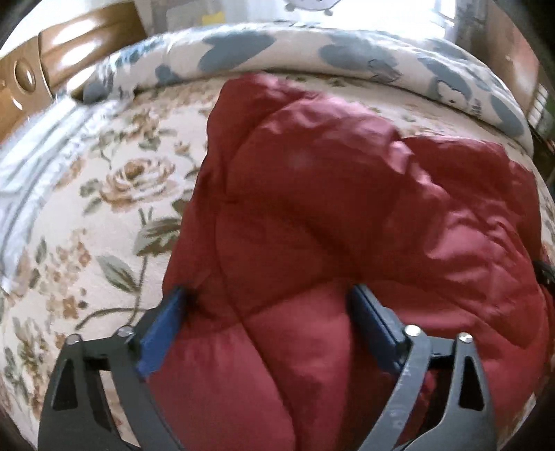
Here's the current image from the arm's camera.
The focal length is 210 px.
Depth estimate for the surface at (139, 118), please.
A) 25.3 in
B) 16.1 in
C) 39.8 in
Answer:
B
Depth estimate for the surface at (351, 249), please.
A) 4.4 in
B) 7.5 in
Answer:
A
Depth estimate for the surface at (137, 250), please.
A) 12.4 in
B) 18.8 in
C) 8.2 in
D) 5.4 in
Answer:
C
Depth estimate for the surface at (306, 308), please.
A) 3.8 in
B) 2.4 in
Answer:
A
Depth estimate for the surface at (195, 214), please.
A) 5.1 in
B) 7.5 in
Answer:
A
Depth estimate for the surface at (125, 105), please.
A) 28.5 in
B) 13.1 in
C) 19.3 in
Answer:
C
